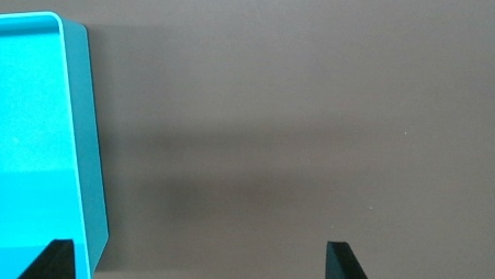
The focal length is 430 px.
the bin at column 88, row 148 fingertip range: 0.372 meters
